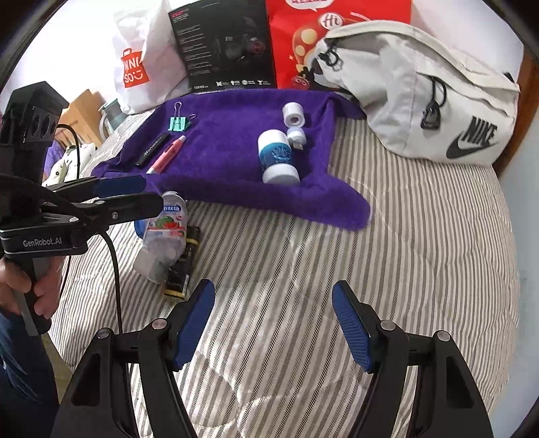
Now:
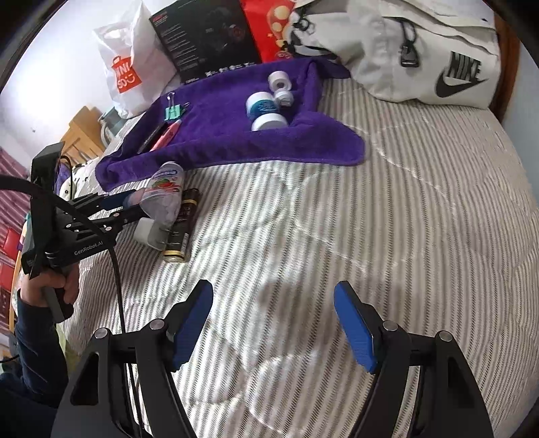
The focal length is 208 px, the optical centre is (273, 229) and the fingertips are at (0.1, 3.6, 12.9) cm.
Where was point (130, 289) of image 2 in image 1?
[128, 317]
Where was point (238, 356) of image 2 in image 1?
[234, 392]
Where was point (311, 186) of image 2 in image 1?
[313, 247]
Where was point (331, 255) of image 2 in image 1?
[322, 319]
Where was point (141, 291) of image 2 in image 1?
[140, 322]
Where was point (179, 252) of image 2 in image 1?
[180, 293]
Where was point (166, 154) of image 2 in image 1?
[170, 183]
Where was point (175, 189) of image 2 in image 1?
[180, 232]
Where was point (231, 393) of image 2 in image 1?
[225, 420]
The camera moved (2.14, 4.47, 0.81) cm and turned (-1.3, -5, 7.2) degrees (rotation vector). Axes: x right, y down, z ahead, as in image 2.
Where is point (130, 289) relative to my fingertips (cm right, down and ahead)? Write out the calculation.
Match in image 1: (128, 317)
Lens distortion: too large to triangulate
Depth by eye ~ 17.8 cm
Right of the camera ~ -15.5 cm
Down from the camera ~ 6.5 cm
Offset = (right, down, depth) - fingertips = (-15.5, 6.5, 17.8) - (0.1, 3.6, 12.9) = (-15.6, 2.9, 4.9) cm
Would closing now pinch that exact spot? no
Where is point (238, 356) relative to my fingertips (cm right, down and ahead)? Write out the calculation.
Match in image 1: (234, 392)
Lens distortion: noticeable, but triangulation still works here
Corrected for the turn = (234, 392) rotated by (1.3, 5, -7.2) degrees = (273, 386)
Parallax in x = 273 - 238 = 35 px
Pixels from centre = 273 - 273 = 0 px
Depth = (focal length * move right - pixels from centre * move ahead) / parallax = (208 * 2.14 - 0 * 0.81) / 35 = (445.12 - 0) / 35 = 445.12 / 35 = 12.7 cm
Right of the camera ~ -2.5 cm
Down from the camera ~ 9.1 cm
Offset = (right, down, depth) - fingertips = (-2.5, 9.1, 12.7) - (0.1, 3.6, 12.9) = (-2.6, 5.5, -0.2) cm
Would closing now pinch that exact spot? no
